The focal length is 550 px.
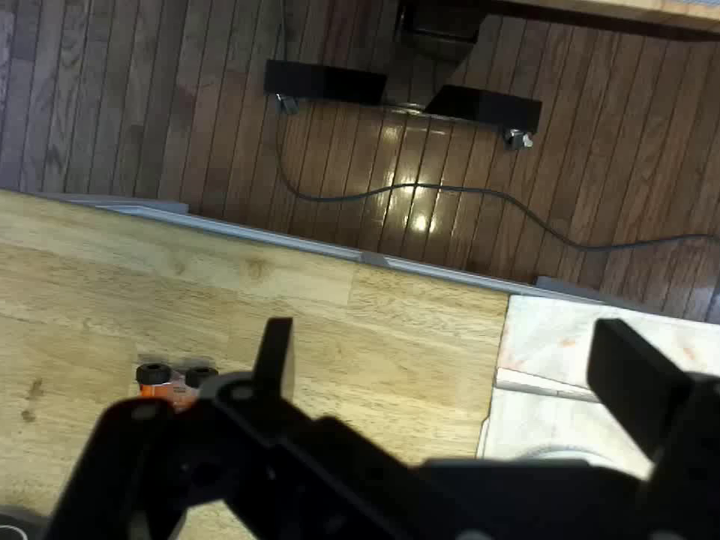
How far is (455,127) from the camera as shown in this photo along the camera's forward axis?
133.0cm

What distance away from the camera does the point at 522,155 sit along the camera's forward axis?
1.337 m

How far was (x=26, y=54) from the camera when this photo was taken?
1.356m

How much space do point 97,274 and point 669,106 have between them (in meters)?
1.332

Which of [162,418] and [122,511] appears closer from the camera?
[122,511]

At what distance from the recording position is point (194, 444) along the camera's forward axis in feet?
0.358

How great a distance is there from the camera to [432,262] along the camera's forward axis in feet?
4.494

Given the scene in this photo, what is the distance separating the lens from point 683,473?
0.087 meters

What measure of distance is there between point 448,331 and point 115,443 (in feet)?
1.360

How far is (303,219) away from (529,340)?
93.7 centimetres

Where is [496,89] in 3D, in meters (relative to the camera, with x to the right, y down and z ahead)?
(0.323, -0.427, 1.319)

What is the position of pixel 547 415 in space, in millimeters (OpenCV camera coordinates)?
(168, 131, 500)

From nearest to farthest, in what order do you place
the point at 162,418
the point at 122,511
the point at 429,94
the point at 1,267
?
the point at 122,511
the point at 162,418
the point at 1,267
the point at 429,94

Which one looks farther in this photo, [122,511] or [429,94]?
[429,94]

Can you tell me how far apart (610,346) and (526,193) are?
1.261 meters

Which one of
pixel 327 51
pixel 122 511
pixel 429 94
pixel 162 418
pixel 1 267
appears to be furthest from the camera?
pixel 327 51

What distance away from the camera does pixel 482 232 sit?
53.56 inches

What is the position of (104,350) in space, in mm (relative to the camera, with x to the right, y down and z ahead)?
(-234, 74, 494)

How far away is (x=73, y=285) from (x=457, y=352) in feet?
1.144

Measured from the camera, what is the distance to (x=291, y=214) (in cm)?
136.1

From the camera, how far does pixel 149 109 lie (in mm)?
1346

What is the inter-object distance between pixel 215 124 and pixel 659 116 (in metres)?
1.058

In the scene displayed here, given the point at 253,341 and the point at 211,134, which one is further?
the point at 211,134
